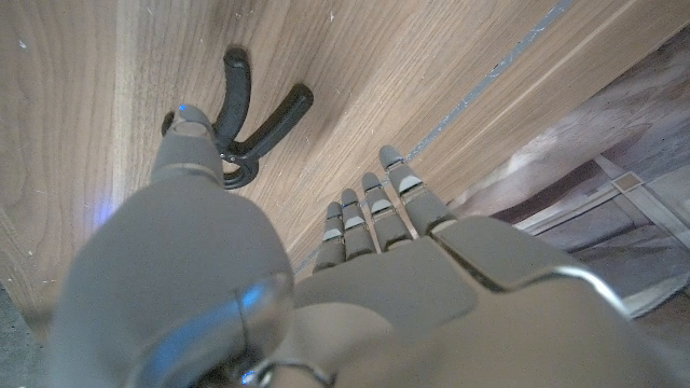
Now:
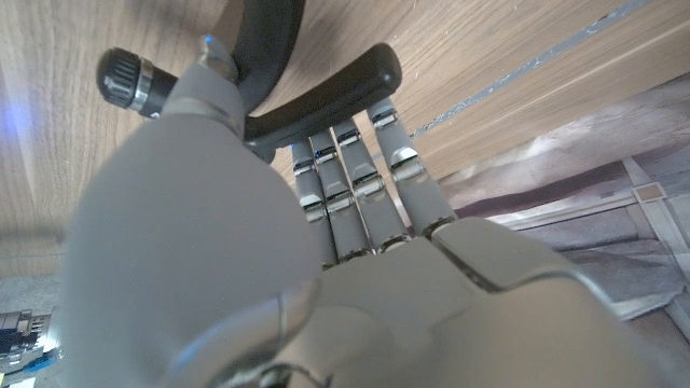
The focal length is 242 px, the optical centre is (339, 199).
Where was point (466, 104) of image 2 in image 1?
[425, 142]
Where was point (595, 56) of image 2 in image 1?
[514, 87]
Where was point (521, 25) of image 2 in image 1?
[435, 84]
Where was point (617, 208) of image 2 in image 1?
[605, 202]
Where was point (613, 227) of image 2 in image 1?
[608, 221]
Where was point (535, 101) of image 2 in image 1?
[487, 128]
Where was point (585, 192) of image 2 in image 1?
[571, 194]
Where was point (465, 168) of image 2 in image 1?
[458, 195]
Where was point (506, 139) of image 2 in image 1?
[482, 162]
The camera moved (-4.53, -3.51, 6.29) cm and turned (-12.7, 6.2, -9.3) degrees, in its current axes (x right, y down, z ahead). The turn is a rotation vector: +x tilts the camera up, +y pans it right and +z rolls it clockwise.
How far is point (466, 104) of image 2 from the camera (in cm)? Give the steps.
Match in image 1: (425, 142)
Lens distortion: small, but non-square pixels can throw off triangulation
Depth ~ 29.8 cm
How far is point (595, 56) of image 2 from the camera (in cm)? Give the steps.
Match in image 1: (514, 87)
Lens distortion: small, but non-square pixels can throw off triangulation
Depth ~ 26.4 cm
